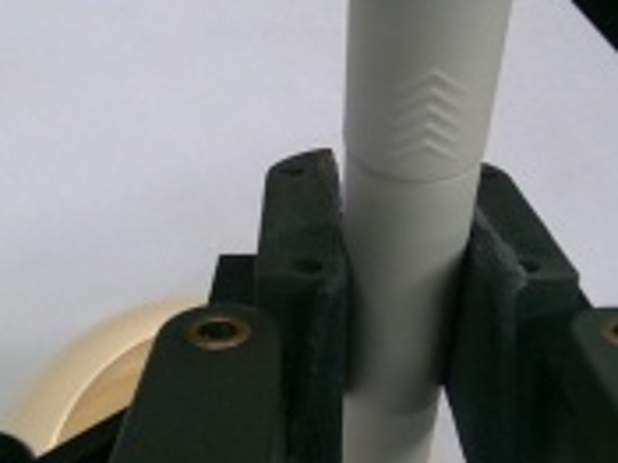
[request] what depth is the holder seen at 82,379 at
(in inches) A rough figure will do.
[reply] 6 inches
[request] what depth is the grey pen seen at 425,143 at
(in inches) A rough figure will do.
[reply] 3 inches
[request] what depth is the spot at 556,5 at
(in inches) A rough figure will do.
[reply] 19 inches
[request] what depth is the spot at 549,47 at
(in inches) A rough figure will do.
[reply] 18 inches
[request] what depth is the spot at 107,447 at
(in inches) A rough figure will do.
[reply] 3 inches
